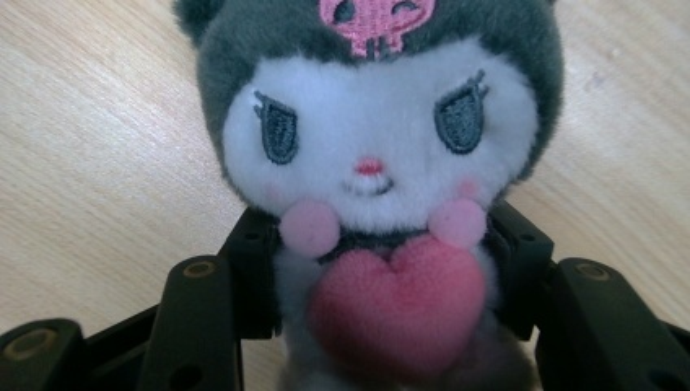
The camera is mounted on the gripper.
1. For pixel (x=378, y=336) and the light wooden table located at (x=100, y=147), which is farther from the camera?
Of the two, pixel (x=378, y=336) and the light wooden table located at (x=100, y=147), the farther is the light wooden table located at (x=100, y=147).
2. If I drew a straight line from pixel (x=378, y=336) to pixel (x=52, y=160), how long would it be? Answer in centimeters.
The real-world distance between pixel (x=378, y=336) and pixel (x=52, y=160) is approximately 11.1 centimeters.
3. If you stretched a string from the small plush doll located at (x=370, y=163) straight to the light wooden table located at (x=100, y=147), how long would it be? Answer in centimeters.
The small plush doll located at (x=370, y=163) and the light wooden table located at (x=100, y=147) are 9.0 centimeters apart.
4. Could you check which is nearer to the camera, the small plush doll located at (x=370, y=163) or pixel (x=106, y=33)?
The small plush doll located at (x=370, y=163) and pixel (x=106, y=33) differ in depth, and the closer of them is the small plush doll located at (x=370, y=163).
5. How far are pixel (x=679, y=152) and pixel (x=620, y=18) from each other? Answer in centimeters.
distance from pixel (x=679, y=152) to pixel (x=620, y=18) is roughly 4.5 centimeters
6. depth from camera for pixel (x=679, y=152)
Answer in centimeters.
Relative to the camera, pixel (x=679, y=152) sits at a depth of 10.8 centimeters.
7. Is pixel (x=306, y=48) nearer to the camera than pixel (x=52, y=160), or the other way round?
Looking at pixel (x=52, y=160) and pixel (x=306, y=48), what sits nearer the lens is pixel (x=306, y=48).
